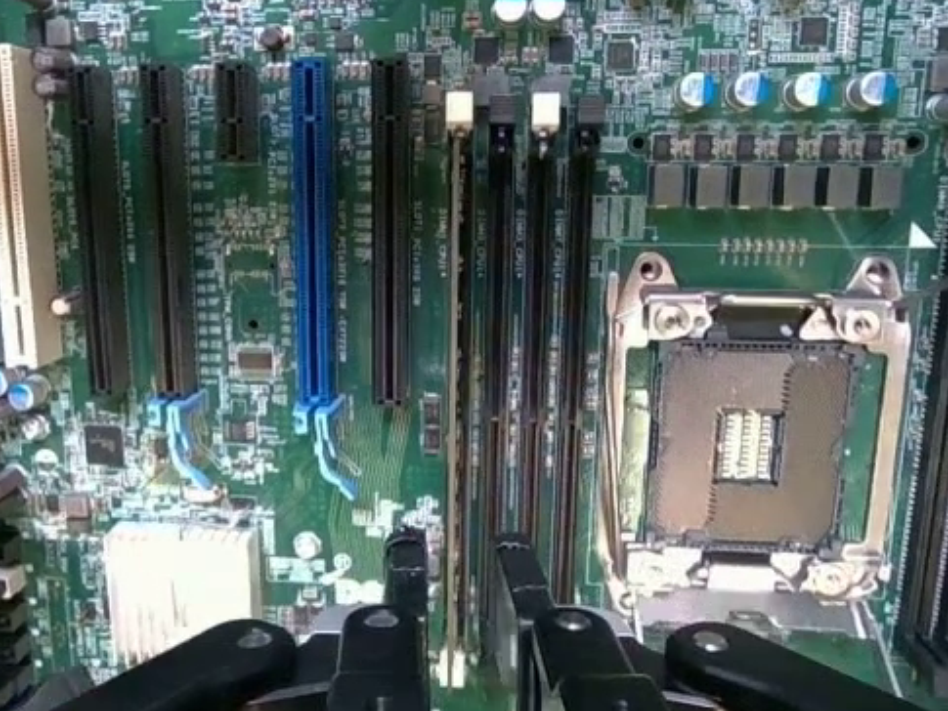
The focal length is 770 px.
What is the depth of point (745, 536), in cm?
20.8
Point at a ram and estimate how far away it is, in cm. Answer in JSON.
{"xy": [458, 401], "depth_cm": 21.1}
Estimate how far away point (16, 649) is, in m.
0.238
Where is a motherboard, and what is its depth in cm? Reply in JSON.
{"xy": [237, 274], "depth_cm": 21.4}
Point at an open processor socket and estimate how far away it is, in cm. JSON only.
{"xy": [755, 438], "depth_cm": 20.4}
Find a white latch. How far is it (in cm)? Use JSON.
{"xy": [458, 108], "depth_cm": 18.2}
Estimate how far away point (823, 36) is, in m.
0.186
